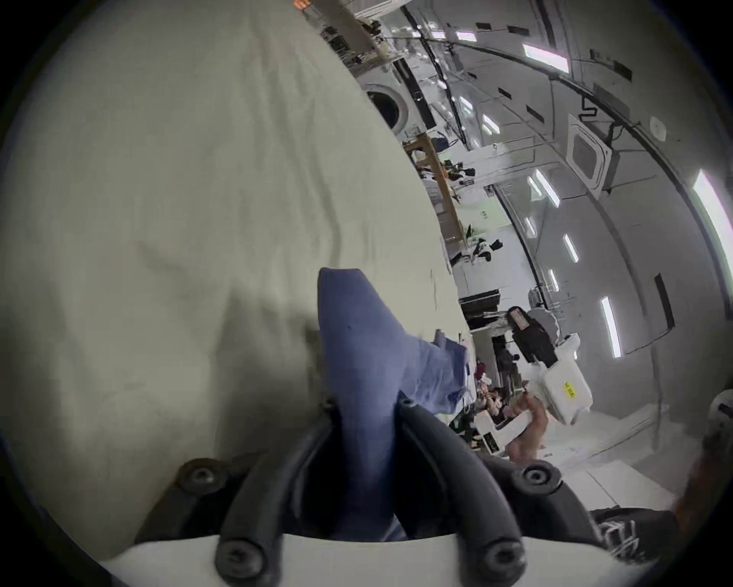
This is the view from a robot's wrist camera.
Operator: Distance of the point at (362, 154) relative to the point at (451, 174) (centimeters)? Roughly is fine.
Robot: 470
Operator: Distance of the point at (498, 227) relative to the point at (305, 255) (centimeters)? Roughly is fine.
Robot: 570
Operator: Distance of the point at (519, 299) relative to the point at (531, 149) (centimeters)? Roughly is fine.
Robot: 491
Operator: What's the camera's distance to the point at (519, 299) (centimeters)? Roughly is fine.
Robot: 467
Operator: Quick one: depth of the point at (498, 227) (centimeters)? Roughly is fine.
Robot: 454
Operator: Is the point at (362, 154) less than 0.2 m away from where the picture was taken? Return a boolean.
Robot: False
